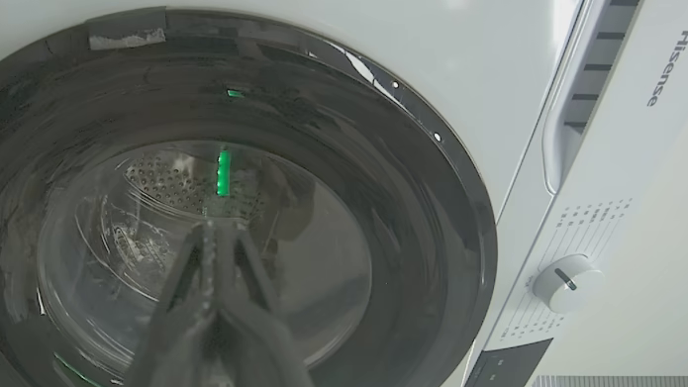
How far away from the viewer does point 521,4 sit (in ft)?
1.138

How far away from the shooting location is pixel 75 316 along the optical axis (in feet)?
1.445

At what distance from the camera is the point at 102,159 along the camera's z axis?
1.129ft

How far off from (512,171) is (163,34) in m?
0.294

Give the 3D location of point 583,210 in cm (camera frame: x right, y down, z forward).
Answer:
(20.7, 1.5, 48.5)

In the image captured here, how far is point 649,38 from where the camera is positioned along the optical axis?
39.9 centimetres

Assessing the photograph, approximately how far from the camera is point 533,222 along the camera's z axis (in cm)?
47.7

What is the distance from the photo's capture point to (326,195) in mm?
418

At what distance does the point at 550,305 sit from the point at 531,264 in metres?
0.051

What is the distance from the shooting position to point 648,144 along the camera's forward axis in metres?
0.457

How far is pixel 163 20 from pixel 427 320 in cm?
33.1

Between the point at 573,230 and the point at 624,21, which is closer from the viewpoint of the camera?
the point at 624,21

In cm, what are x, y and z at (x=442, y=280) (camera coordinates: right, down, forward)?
(7.9, 7.2, 43.1)

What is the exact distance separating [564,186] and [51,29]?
429 mm

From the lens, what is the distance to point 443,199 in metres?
0.385

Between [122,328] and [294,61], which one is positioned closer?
[294,61]

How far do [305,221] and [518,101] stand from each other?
189 millimetres

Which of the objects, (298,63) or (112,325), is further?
(112,325)

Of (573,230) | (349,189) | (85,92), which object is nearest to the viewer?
(85,92)

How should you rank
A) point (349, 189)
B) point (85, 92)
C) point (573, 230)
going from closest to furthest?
1. point (85, 92)
2. point (349, 189)
3. point (573, 230)

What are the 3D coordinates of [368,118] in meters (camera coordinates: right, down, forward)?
(0.015, -0.050, 0.336)

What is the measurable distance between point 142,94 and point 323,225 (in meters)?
0.199

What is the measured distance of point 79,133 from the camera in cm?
31.7
